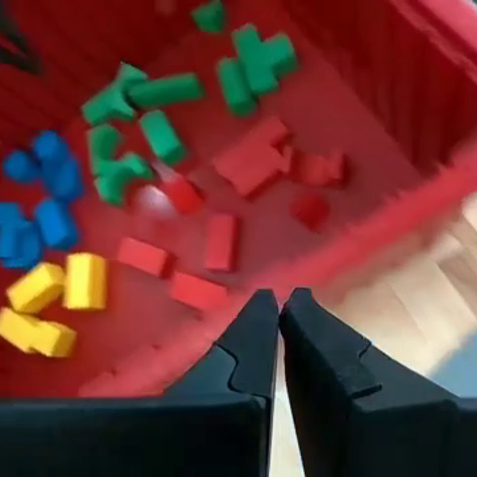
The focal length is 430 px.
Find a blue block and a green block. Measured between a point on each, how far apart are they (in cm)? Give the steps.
Blue block: at (52, 212), depth: about 54.3 cm
Green block: at (166, 146), depth: about 50.7 cm
Difference in the image plane: about 16.8 cm
Depth difference = 54.3 - 50.7 = 3.6 cm
Distance = sqrt(difference in the image plane^2 + depth difference^2) = sqrt(16.8^2 + 3.6^2) = 17.2 cm
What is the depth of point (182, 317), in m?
0.47
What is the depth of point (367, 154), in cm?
44.8
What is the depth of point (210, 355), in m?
0.07
